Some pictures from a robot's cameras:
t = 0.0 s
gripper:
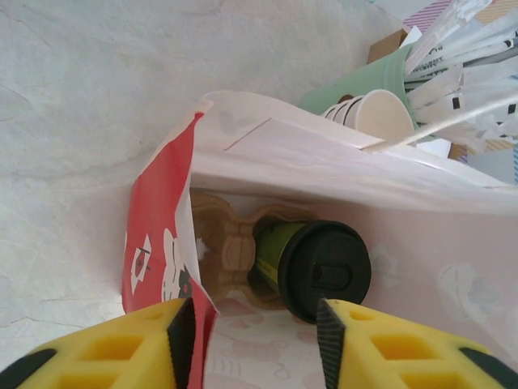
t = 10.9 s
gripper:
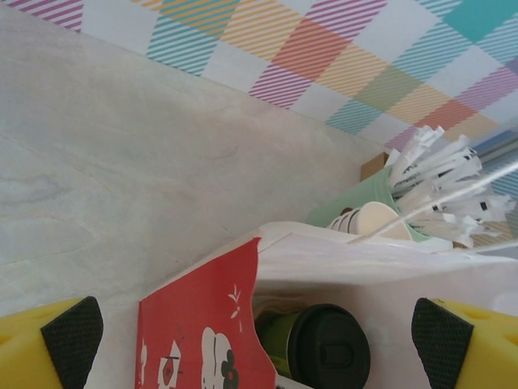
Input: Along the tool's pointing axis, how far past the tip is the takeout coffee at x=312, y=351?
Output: approx. 11.6 centimetres
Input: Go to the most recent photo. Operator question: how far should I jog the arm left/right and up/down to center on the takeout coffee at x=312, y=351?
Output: right: 4.9 centimetres and down: 16.5 centimetres
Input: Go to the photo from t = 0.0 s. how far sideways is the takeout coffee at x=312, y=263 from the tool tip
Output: right: 4.4 centimetres
